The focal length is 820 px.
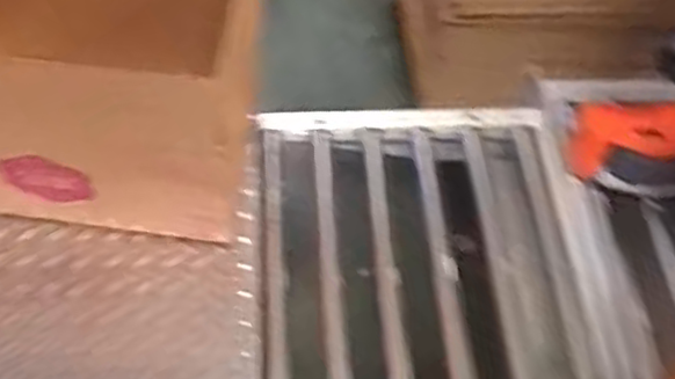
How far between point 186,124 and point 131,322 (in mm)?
344

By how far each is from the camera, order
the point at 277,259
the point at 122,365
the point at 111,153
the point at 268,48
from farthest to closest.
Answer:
the point at 268,48 → the point at 277,259 → the point at 122,365 → the point at 111,153

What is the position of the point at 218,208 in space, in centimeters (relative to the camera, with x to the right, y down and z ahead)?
(-14.6, 2.3, 99.1)

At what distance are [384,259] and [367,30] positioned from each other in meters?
0.86

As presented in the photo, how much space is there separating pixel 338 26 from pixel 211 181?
3.565ft

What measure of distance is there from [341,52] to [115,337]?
112.8 cm

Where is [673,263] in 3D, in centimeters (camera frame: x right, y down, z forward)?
(42.5, 9.4, 113.9)

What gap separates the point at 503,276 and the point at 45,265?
632 millimetres

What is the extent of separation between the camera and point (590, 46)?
1.51 m

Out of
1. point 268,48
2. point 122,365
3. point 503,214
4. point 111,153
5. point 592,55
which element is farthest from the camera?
point 268,48

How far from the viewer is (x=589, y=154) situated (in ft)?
3.74

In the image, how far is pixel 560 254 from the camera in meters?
1.18

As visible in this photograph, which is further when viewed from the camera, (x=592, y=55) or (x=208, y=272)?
(x=592, y=55)

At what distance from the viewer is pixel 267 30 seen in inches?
80.89

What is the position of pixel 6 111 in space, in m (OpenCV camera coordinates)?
(-0.342, -0.080, 0.804)

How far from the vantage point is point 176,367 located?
1009mm

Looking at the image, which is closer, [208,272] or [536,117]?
[208,272]

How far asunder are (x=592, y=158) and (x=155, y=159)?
0.59 m

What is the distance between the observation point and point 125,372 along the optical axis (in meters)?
1.00

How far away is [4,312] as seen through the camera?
1.01 metres

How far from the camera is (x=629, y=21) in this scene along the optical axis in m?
1.46

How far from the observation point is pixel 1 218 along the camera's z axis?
3.555 feet

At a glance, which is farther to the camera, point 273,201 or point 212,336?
point 273,201
